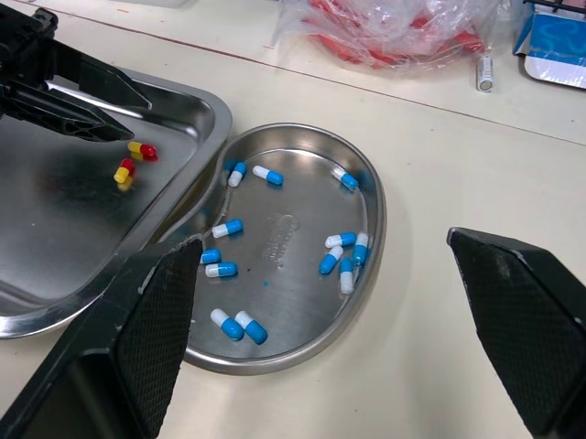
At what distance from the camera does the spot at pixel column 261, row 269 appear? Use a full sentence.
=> The camera sees the spot at pixel column 261, row 269 at a depth of 210 mm.
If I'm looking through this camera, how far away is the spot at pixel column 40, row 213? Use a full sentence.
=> The z-distance from the camera to the spot at pixel column 40, row 213 is 229 mm.
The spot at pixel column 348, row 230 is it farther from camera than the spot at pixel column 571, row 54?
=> No
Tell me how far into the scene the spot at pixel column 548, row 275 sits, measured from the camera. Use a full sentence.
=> Looking through the camera, the spot at pixel column 548, row 275 is about 68 mm away.
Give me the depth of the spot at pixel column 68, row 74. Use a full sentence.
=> The estimated depth of the spot at pixel column 68, row 74 from the camera is 267 mm.
